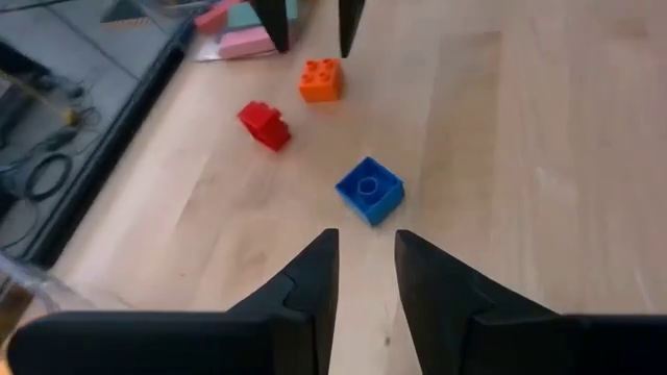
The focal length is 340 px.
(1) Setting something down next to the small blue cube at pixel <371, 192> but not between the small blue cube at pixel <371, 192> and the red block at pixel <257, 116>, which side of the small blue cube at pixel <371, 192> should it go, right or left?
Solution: right
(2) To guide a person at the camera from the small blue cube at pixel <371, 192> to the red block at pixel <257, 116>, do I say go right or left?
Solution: left
